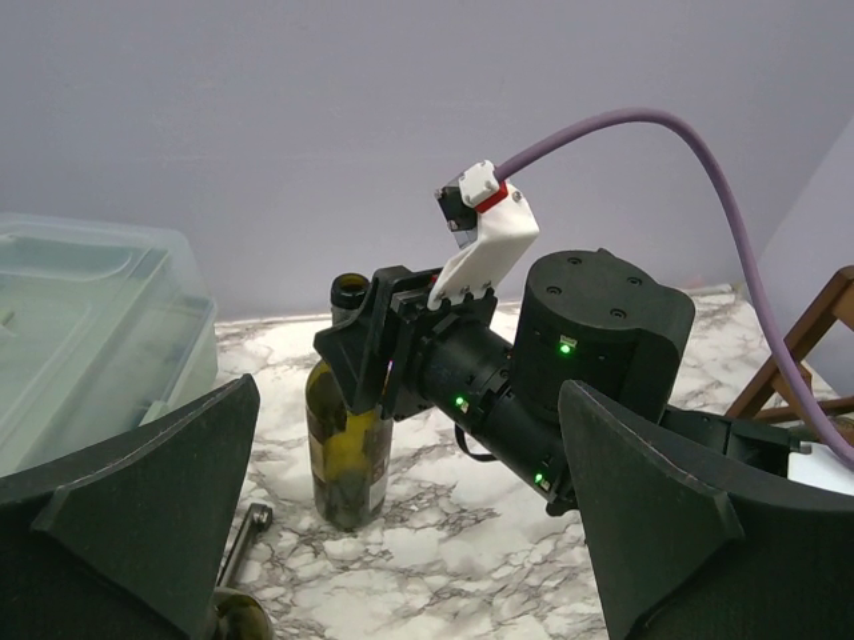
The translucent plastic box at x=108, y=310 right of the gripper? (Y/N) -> N
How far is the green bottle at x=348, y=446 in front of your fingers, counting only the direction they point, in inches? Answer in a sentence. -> To be level with the green bottle at x=348, y=446, the gripper must still advance 4.6 inches.
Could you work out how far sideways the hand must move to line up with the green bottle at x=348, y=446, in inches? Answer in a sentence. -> Taken left-right from the claw, the green bottle at x=348, y=446 is located 2.4 inches to the left.
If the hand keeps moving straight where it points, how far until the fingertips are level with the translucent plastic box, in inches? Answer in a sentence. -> The forward distance from the fingertips along the approach axis to the translucent plastic box is 8.3 inches.
